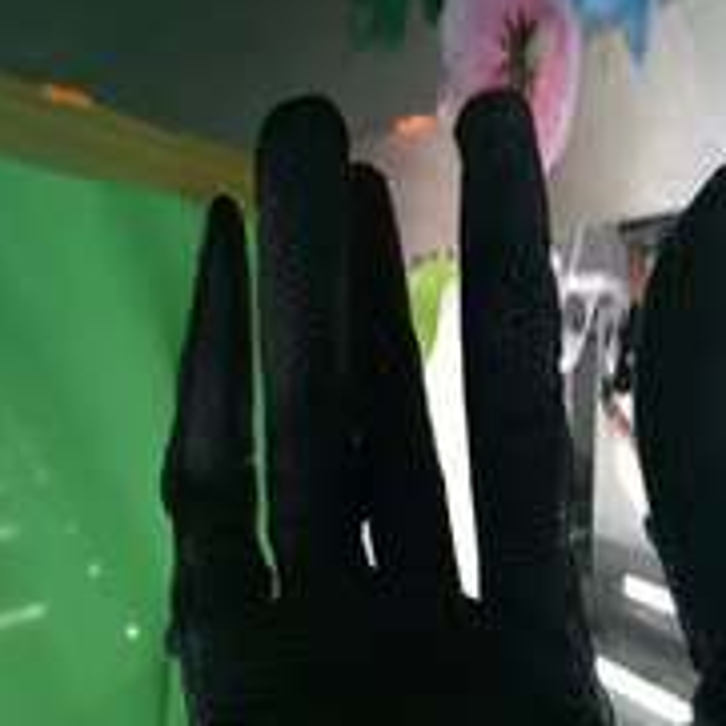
- camera range to the point at (x=82, y=723): 1087 millimetres.
- camera proximity the point at (x=435, y=367) vs the point at (x=154, y=62): The point at (x=154, y=62).
- the point at (x=338, y=82) distance to camera: 241 millimetres.
- the point at (x=106, y=683) z distance from camera: 1123 millimetres.
